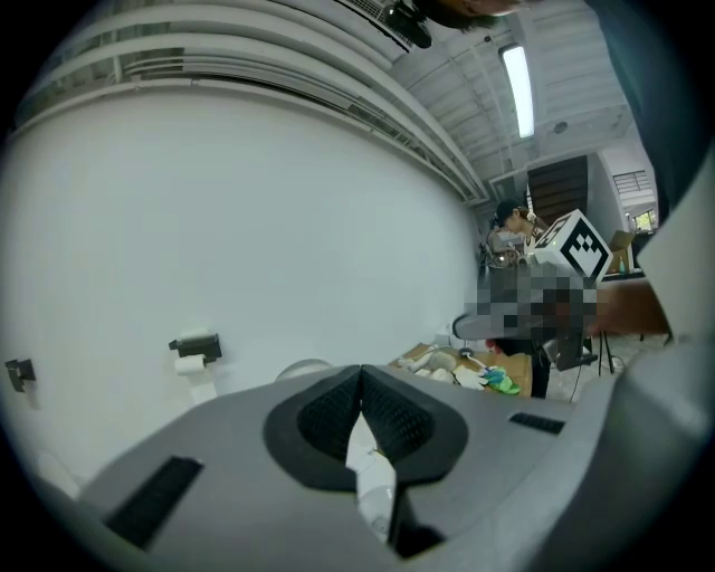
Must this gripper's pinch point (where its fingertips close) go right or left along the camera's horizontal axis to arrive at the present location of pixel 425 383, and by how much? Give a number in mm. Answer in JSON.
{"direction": "right", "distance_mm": 30}

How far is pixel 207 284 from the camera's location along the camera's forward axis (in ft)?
1.718

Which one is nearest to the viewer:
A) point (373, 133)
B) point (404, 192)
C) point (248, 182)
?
point (248, 182)

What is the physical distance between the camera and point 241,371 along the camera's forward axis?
1.852 ft

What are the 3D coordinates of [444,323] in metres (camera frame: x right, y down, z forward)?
(0.892, 0.392, 1.597)

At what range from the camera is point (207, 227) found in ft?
1.735

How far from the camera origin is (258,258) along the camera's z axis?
656 mm

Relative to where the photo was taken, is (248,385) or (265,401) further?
(248,385)

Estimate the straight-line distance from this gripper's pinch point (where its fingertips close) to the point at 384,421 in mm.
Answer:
39

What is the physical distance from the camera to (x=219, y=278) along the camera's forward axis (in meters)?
0.554

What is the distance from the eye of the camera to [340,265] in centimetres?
90.7

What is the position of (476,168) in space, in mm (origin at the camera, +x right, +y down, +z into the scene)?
(1877, -1848, 2005)

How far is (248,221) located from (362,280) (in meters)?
0.666

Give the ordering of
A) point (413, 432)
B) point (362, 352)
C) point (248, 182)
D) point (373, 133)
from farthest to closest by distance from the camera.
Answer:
point (373, 133) > point (362, 352) > point (248, 182) > point (413, 432)

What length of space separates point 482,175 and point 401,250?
2.501 m

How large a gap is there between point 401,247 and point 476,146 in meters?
2.039

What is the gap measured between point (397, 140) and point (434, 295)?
62.98 inches

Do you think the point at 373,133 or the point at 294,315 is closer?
the point at 294,315

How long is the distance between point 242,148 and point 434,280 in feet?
5.664

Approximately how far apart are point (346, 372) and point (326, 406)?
0.088 feet

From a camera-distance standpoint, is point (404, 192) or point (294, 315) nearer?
point (294, 315)

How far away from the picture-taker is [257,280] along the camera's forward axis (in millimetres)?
647

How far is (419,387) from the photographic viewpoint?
7.8 cm

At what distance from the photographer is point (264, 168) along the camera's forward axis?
680 millimetres

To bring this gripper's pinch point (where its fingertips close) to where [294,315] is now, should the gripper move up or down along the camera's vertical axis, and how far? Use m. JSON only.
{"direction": "down", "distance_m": 0.084}

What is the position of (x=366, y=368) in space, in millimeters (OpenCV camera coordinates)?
(6, 54, 102)

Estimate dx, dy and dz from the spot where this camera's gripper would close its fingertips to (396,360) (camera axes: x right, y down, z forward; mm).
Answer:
(263, 469, 991)
